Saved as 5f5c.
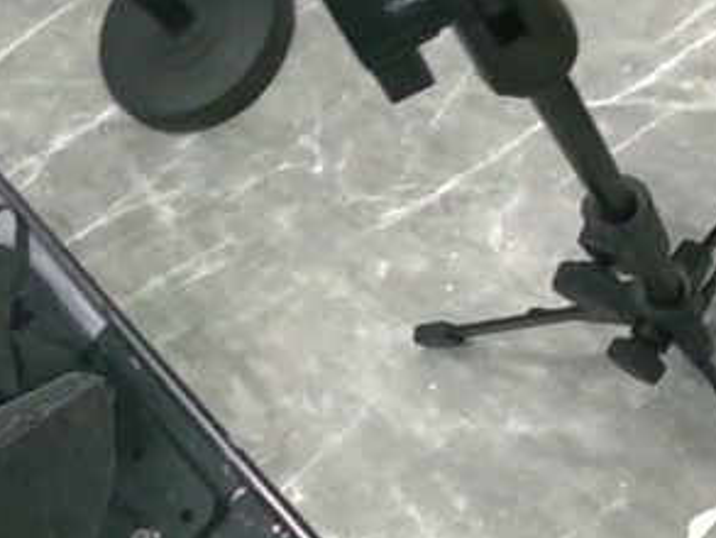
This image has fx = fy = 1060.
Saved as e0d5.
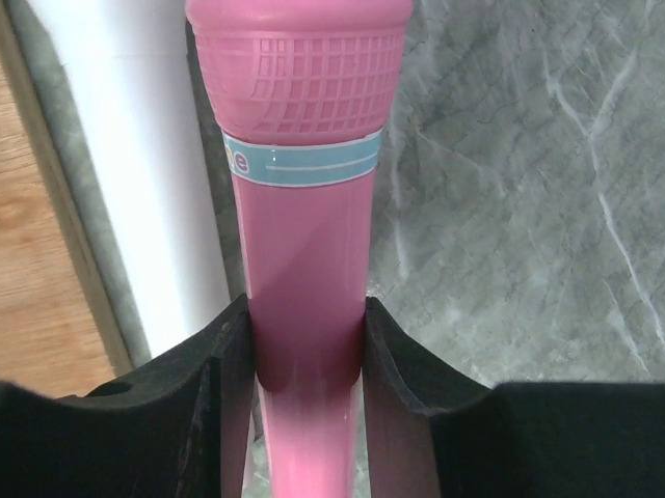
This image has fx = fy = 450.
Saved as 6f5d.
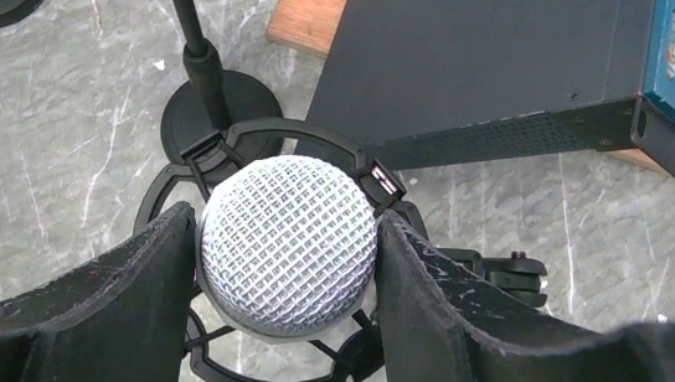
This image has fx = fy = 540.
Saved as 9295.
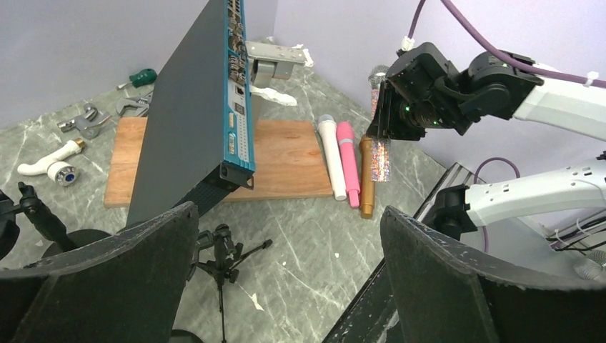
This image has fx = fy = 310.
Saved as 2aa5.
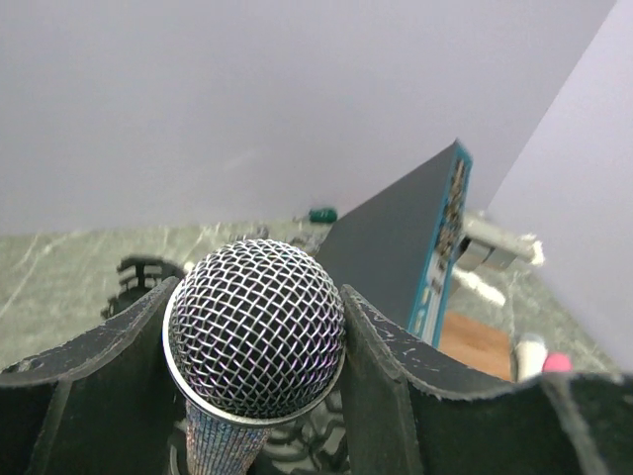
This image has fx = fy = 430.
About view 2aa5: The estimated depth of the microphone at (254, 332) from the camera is 0.102 metres.
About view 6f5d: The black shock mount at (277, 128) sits 0.196 metres from the camera.
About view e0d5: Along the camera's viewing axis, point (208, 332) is 0.107 metres out.
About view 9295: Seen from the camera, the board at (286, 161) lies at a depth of 0.696 metres.
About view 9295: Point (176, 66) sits 0.605 metres from the camera.
